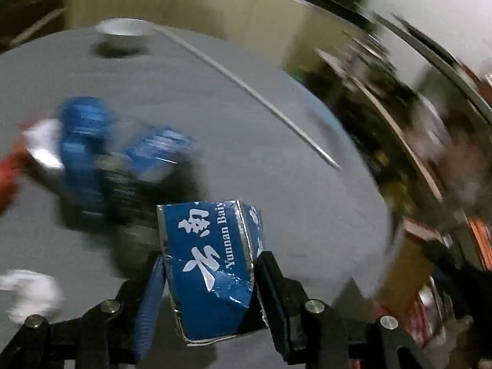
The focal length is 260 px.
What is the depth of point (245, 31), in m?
1.26
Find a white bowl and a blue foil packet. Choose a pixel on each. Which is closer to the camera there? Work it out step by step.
White bowl: at (123, 34), depth ≈ 40.5 cm
Blue foil packet: at (212, 243), depth ≈ 11.0 cm
Comparison: 11.0 < 40.5
Closer to the camera: blue foil packet
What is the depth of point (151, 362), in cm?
17.4
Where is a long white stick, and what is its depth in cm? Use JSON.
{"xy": [165, 32], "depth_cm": 51.3}
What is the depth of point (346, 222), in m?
0.31
